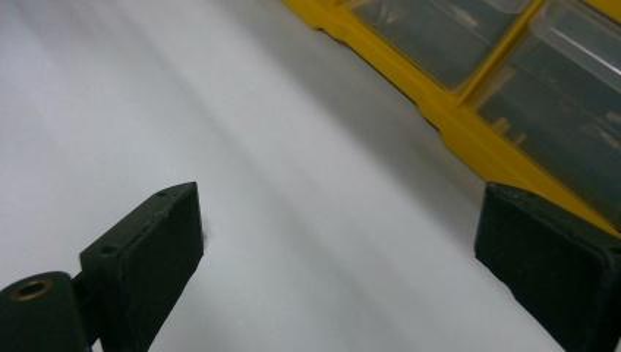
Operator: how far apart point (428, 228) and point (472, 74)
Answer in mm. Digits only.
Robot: 97
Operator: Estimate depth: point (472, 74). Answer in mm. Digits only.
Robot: 191
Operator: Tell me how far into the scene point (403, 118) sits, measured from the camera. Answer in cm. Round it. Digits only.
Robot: 23
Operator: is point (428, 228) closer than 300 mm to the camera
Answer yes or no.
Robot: Yes.
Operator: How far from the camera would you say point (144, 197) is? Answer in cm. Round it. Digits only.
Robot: 19
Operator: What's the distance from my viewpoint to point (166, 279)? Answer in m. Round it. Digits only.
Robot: 0.08
